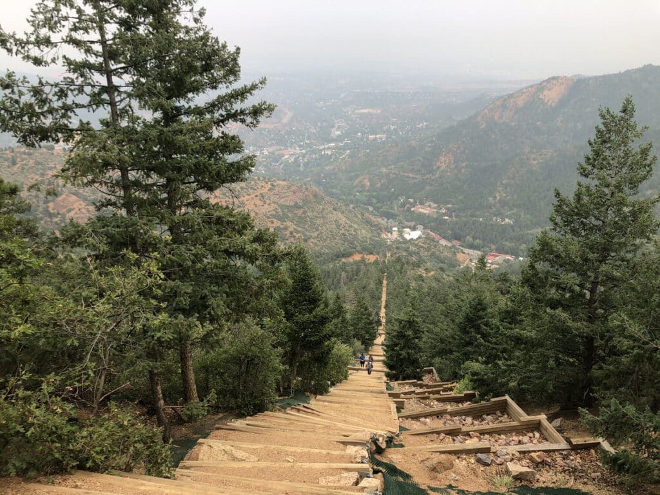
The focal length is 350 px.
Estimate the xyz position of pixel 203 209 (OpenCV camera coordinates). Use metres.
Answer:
(-2.68, -0.80, 7.45)

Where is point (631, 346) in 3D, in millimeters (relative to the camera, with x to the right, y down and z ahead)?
(5907, 1935, 6848)

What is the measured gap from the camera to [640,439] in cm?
498

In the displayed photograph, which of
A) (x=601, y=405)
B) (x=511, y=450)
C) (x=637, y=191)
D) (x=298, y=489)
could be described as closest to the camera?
(x=298, y=489)

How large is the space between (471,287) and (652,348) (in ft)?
100

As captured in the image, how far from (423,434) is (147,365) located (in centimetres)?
648

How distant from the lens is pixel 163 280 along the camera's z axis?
6895 mm

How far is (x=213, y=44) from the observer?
289 inches

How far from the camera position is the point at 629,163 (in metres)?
10.0

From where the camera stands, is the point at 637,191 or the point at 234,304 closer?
the point at 234,304

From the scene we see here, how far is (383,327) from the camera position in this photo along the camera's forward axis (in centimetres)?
6550

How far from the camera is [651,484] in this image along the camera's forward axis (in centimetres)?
523

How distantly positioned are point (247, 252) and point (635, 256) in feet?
34.7

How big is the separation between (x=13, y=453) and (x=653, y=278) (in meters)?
10.5

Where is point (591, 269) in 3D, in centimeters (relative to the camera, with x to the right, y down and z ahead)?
(748, 62, 1002)

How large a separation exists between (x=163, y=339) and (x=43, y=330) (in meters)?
1.52

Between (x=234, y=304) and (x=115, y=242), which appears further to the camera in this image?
(x=234, y=304)

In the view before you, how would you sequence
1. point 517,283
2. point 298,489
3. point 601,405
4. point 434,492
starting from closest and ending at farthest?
point 298,489, point 434,492, point 601,405, point 517,283

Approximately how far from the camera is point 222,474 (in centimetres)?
479

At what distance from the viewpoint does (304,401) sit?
36.4 feet

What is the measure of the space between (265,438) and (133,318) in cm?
348

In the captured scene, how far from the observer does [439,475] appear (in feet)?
19.5

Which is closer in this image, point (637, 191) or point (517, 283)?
point (637, 191)
